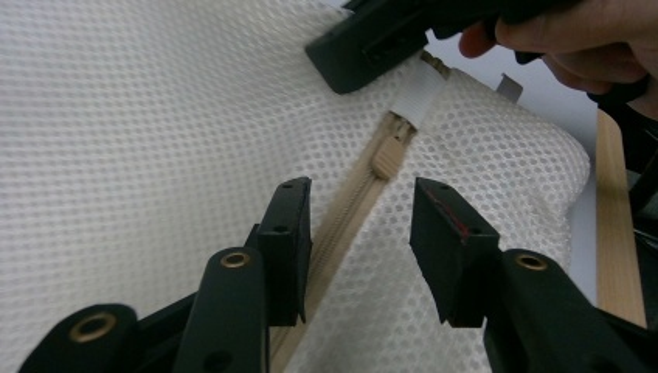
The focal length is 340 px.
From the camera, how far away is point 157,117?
5.87 inches

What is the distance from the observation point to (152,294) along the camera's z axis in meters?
0.110

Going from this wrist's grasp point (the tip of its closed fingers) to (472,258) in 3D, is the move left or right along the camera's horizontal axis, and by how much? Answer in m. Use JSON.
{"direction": "right", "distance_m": 0.020}

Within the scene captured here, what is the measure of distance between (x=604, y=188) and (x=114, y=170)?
264 millimetres

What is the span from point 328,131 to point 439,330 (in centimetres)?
8.7

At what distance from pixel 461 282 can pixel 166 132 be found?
134mm

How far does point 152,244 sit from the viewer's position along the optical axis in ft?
0.426

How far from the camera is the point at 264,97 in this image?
15.2 centimetres

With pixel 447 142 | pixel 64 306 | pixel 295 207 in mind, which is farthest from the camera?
pixel 447 142

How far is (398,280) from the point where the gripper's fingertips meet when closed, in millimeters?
30

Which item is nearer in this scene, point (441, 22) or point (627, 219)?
point (441, 22)

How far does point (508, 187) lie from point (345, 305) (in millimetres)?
77

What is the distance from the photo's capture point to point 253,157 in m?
0.149

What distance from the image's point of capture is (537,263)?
6.6 cm

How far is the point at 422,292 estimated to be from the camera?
117 millimetres

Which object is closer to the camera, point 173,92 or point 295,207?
point 295,207

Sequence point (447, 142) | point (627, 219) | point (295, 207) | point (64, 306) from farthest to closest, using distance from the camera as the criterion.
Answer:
1. point (627, 219)
2. point (447, 142)
3. point (64, 306)
4. point (295, 207)

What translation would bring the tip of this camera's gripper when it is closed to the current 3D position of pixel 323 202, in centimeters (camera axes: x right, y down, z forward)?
(-1.2, -0.1, 1.7)

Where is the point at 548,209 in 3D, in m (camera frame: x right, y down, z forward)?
(0.090, 0.009, 0.137)

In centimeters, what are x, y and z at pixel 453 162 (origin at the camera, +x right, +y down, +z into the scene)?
(5.0, -1.0, 13.5)

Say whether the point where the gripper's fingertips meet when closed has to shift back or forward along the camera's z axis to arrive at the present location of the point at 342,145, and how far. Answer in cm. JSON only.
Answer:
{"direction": "forward", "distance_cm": 2.8}

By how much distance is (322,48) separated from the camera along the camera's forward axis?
5.07 inches

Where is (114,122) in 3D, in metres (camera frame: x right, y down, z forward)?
(-0.093, -0.028, 0.145)

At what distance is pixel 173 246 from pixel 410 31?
0.120 m

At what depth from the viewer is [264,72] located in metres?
0.150

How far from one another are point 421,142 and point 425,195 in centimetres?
5.9

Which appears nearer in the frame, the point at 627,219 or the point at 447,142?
the point at 447,142
